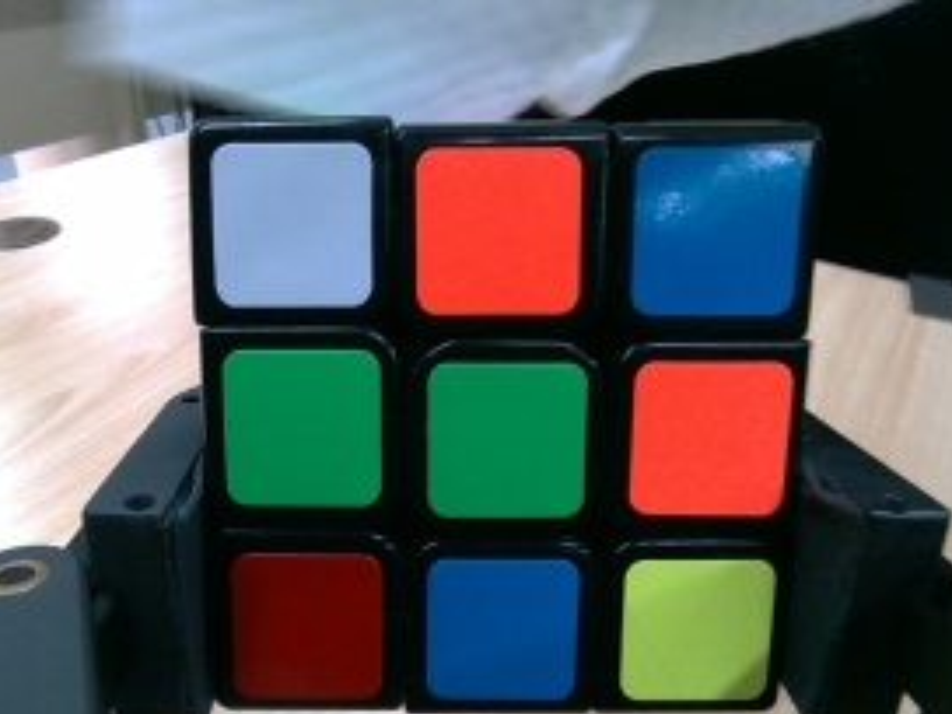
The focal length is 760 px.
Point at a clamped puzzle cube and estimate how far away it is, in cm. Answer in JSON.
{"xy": [502, 299], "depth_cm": 7.4}
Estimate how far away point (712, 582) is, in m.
0.077
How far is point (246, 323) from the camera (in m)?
0.076
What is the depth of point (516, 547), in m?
0.078
